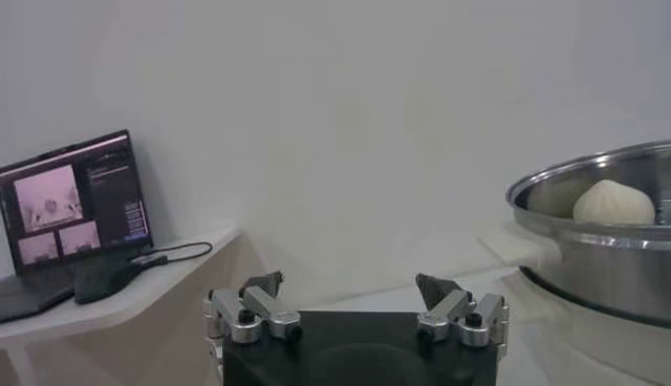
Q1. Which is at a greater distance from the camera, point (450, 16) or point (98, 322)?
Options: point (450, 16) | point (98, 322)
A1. point (450, 16)

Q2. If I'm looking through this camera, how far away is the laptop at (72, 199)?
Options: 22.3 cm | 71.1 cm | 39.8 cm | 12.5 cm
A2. 71.1 cm

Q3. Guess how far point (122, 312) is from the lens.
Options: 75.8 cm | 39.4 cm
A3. 39.4 cm

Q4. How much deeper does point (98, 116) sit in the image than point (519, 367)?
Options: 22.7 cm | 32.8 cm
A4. 32.8 cm

